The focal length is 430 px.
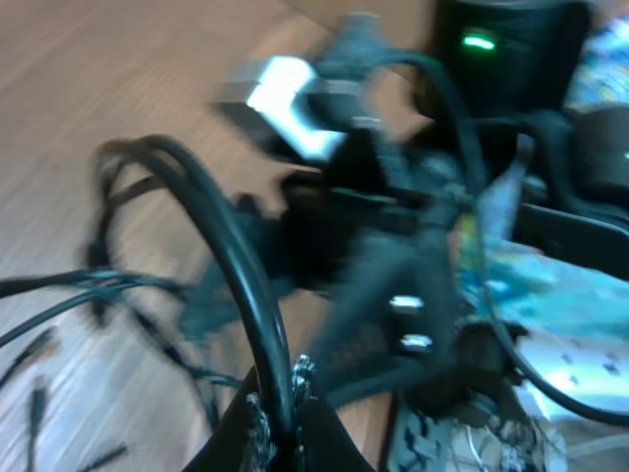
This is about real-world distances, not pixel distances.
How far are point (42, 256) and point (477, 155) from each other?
1.358 feet

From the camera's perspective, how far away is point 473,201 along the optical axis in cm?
21.7

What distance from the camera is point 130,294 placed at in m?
0.435

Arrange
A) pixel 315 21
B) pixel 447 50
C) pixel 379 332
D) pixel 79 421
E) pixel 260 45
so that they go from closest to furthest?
pixel 379 332 < pixel 447 50 < pixel 79 421 < pixel 260 45 < pixel 315 21

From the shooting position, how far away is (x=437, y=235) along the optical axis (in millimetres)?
154

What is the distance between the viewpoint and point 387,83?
78.3 centimetres

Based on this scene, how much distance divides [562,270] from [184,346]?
103.9 centimetres

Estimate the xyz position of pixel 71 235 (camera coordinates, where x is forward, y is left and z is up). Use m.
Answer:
(0.435, 0.258, 0.001)

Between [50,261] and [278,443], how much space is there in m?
0.433

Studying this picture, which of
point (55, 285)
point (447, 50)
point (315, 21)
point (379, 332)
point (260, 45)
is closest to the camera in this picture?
point (379, 332)

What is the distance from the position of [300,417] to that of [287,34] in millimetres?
762

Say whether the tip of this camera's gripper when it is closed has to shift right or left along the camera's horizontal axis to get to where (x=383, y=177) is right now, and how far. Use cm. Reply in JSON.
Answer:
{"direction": "right", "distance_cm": 3.6}

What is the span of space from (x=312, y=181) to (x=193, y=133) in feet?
1.318

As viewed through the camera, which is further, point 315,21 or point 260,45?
point 315,21

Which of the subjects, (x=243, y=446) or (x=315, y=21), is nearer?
(x=243, y=446)

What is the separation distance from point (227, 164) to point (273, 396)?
512 mm

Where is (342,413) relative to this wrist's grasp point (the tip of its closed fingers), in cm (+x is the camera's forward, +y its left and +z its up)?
(38.1, -3.7, -16.4)

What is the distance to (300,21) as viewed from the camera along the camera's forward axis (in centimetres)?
76.0

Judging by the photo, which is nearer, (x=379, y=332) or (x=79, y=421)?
(x=379, y=332)

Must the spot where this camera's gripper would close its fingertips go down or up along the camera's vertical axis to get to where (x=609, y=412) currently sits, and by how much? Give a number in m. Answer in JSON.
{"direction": "down", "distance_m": 0.099}

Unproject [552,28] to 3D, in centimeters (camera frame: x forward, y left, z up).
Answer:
(17.7, -9.6, 8.4)

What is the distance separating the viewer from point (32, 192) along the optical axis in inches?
17.23

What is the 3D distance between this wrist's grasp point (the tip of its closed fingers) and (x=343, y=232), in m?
0.097

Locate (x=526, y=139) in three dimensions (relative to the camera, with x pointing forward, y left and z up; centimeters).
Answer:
(21.0, -10.1, 4.6)

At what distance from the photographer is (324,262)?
22.2 cm

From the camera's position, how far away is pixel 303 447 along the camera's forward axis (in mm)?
60

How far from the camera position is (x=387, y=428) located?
0.489 meters
